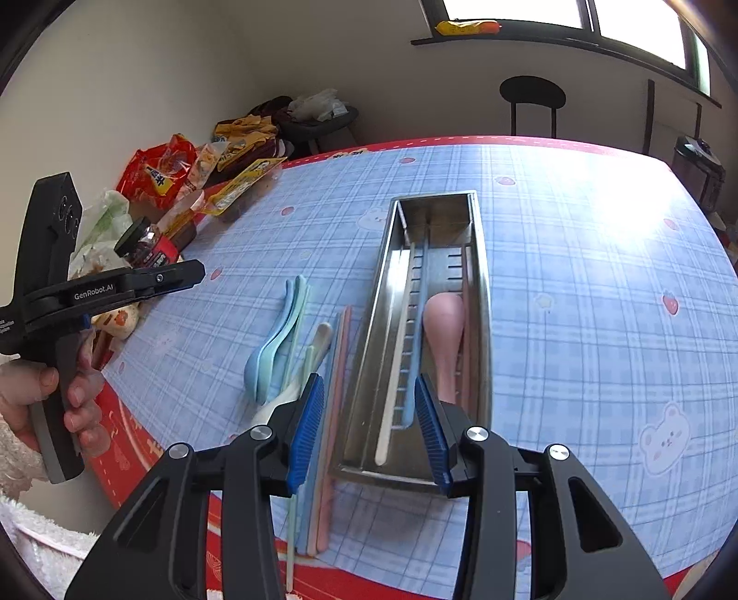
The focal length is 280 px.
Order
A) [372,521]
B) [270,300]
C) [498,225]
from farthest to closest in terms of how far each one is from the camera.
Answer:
1. [270,300]
2. [498,225]
3. [372,521]

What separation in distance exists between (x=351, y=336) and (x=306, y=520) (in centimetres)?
17.1

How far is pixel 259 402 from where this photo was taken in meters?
0.233

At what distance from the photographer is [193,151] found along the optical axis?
0.660 metres

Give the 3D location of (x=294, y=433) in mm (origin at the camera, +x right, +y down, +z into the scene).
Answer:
(-23, 40, 81)

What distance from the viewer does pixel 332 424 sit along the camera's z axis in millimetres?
214

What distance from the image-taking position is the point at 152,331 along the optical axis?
0.392 m

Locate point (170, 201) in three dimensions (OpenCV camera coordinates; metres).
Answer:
(-0.597, -0.320, 0.665)

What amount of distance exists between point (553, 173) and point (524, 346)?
0.977 ft

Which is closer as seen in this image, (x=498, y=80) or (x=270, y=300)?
(x=270, y=300)

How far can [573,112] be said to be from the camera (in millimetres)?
724

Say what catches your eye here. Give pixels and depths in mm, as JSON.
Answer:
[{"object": "blue plaid bench", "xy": [577, 323], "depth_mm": 197}, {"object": "blue chopstick", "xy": [418, 342], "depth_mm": 239}]

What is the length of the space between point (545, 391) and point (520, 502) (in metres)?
0.086

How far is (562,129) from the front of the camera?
809 millimetres

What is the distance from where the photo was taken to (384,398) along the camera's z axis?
0.216m

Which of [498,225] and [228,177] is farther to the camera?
[228,177]

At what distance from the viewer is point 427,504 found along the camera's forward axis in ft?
0.524

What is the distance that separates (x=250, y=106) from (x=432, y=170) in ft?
3.743
